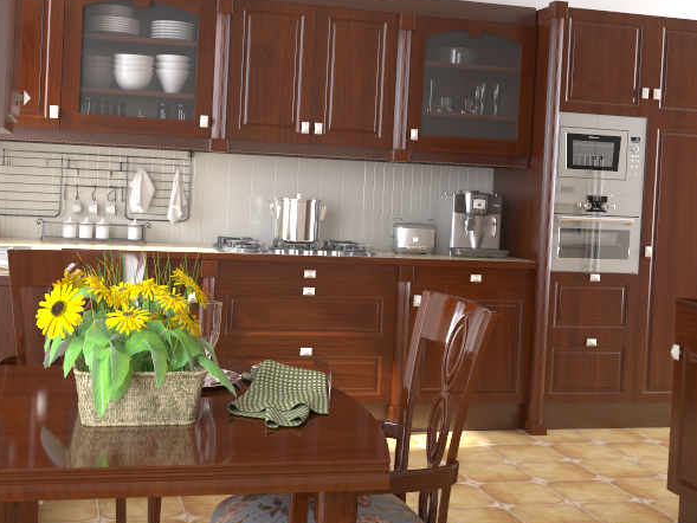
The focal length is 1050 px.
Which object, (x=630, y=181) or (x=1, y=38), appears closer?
(x=1, y=38)

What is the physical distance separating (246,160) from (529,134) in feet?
4.56

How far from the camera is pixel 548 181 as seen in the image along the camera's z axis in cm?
487

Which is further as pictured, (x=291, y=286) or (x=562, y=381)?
(x=562, y=381)

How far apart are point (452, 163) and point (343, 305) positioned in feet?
2.86

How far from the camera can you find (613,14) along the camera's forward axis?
4970 mm

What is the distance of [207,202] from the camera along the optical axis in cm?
512

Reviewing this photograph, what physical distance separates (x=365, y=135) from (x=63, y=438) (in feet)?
11.3

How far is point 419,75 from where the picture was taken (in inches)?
191

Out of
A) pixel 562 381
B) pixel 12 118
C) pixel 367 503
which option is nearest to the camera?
pixel 367 503

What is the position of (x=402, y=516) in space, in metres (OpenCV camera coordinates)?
(0.09, 0.43, 1.81)

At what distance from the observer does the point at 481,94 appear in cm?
496

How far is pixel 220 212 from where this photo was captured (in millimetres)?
5144

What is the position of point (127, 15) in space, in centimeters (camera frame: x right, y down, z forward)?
(-96, -107, 450)

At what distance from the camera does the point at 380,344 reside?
4.80 m

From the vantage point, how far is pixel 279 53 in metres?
4.69

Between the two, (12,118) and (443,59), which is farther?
(443,59)

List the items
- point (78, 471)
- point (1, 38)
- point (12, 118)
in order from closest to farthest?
point (78, 471) → point (1, 38) → point (12, 118)

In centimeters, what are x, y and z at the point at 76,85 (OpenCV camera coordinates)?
(-117, -76, 447)

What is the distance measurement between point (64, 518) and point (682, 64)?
3.53 meters

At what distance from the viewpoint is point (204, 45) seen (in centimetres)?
460

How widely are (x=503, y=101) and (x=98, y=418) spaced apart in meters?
3.71

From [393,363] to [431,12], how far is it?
165 centimetres
